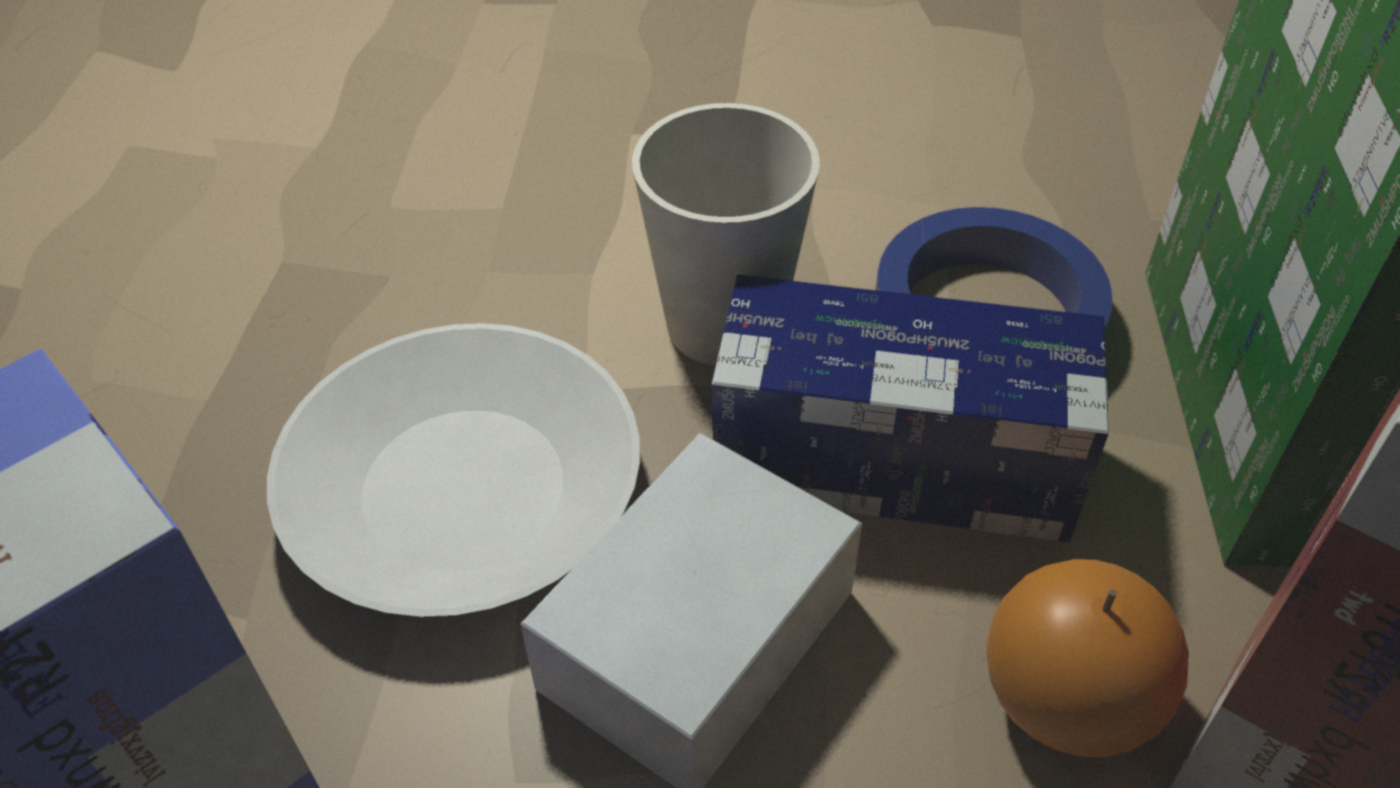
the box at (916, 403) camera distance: 46.4 cm
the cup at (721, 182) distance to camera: 56.4 cm
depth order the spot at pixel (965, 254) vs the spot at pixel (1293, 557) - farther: The spot at pixel (965, 254)
